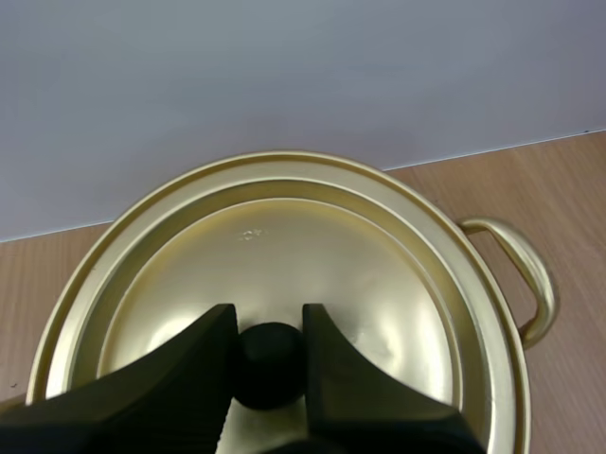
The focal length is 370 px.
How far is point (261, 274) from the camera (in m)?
0.144
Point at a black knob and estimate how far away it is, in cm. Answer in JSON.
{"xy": [269, 369], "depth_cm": 11.1}
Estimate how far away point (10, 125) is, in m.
0.149
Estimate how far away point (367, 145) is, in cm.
22.1
